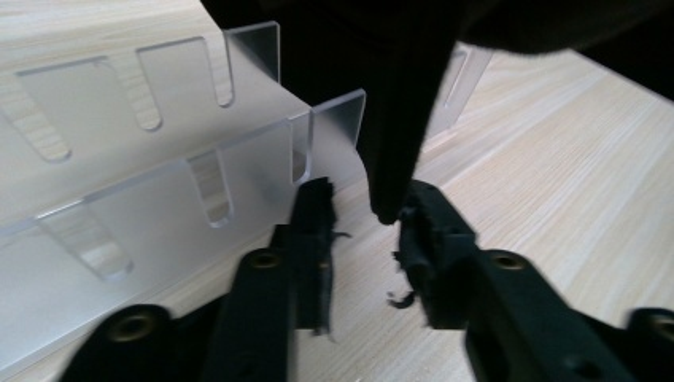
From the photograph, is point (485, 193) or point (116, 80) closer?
point (116, 80)

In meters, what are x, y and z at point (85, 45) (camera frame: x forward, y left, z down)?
(0.252, 0.186, -0.107)

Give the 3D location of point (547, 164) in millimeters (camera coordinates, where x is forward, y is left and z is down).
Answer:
(249, -153, -19)

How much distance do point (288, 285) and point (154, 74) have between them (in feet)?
0.410

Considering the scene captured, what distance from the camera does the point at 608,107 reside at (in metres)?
0.318

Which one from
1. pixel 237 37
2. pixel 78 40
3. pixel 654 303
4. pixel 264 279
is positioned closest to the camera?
pixel 264 279

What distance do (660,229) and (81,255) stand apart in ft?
1.018

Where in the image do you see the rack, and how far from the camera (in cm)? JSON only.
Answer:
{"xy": [161, 182], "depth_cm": 10.0}

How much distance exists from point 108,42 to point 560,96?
38.5 cm

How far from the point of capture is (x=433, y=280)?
0.079 metres

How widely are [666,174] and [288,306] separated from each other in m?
0.335

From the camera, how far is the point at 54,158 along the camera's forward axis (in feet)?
0.463

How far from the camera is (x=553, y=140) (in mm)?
269

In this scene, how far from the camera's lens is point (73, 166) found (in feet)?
0.488

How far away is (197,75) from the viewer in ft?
0.524

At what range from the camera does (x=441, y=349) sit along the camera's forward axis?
0.152 m

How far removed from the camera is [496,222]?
205mm
